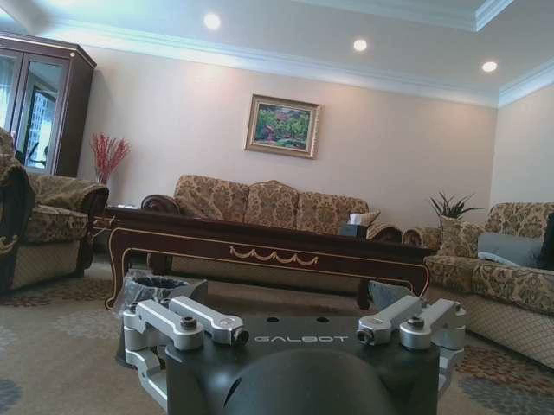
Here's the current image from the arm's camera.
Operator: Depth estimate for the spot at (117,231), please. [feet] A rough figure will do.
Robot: 6 ft
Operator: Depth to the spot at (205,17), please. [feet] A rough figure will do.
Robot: 11 ft
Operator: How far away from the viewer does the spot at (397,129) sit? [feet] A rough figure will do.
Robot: 13 ft
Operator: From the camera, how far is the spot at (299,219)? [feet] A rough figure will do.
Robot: 12 ft
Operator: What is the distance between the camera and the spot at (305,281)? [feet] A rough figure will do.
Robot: 10 ft
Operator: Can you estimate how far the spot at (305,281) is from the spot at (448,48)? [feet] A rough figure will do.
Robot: 9 ft
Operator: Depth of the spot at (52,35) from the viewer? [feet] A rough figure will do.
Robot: 12 ft
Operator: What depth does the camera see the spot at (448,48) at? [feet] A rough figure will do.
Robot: 11 ft
